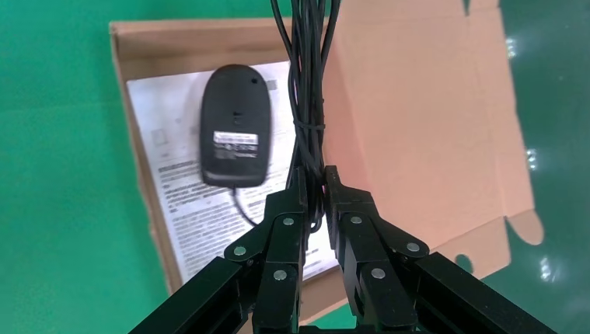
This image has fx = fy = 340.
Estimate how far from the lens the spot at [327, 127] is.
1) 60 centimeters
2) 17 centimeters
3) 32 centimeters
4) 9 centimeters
3

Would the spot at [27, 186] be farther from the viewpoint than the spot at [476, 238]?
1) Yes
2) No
2

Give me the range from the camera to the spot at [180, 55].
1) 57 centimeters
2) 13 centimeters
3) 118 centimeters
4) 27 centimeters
4

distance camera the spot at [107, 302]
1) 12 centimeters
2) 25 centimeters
2

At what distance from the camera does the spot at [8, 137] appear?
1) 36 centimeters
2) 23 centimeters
2

